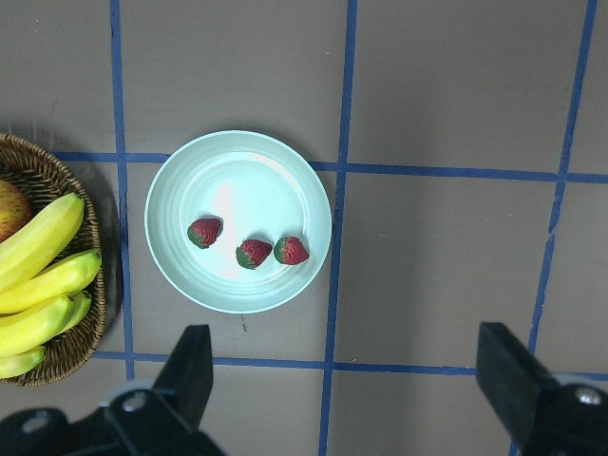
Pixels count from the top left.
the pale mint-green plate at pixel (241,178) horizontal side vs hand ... Left
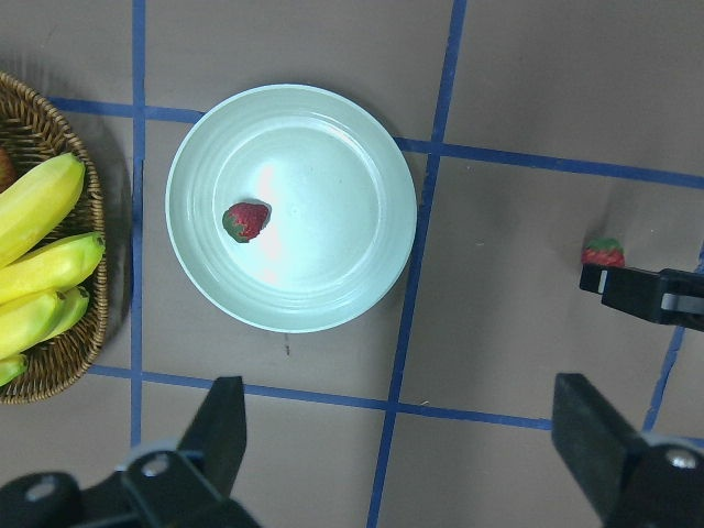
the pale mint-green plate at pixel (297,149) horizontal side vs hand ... Left
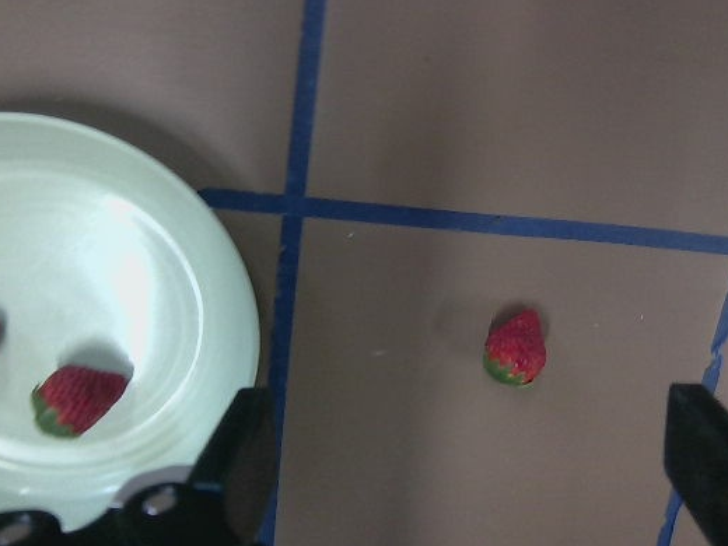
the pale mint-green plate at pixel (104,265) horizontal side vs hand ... Left
